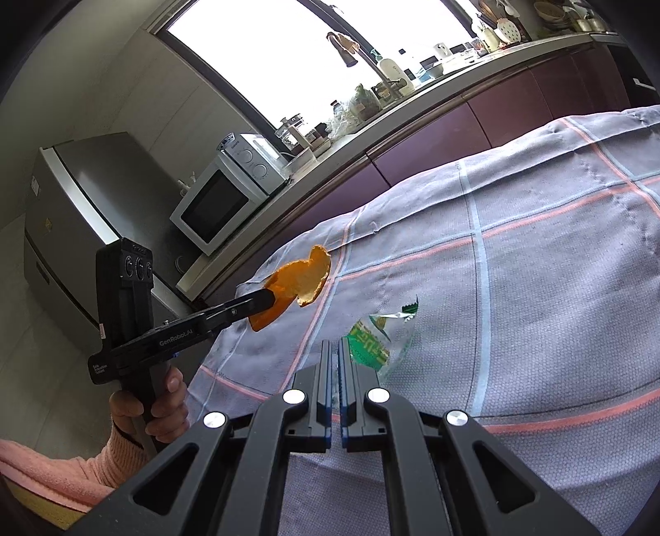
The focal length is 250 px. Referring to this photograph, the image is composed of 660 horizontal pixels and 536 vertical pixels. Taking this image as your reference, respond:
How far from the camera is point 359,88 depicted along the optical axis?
0.82 meters

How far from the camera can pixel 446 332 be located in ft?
0.49

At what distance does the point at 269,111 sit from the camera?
1.05 meters

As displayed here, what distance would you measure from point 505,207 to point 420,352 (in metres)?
0.15

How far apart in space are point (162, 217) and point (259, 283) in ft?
2.64

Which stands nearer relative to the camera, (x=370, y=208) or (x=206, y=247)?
(x=370, y=208)

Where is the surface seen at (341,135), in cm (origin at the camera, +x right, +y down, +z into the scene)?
(4.4, -66.0, 96.9)

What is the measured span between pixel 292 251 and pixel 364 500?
15.09 inches

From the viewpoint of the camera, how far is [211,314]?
0.590ft

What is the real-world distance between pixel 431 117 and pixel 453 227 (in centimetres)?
51.4

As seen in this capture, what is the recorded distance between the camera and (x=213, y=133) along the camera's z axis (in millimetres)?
984

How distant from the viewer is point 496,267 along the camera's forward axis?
150 mm

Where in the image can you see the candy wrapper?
(373, 342)

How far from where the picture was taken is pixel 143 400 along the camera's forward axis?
163 mm

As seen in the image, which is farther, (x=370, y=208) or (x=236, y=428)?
(x=370, y=208)

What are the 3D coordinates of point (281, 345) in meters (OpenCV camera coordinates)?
(-0.057, 0.067, 0.276)

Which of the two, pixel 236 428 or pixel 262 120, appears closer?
pixel 236 428

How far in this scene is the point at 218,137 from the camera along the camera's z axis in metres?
1.00
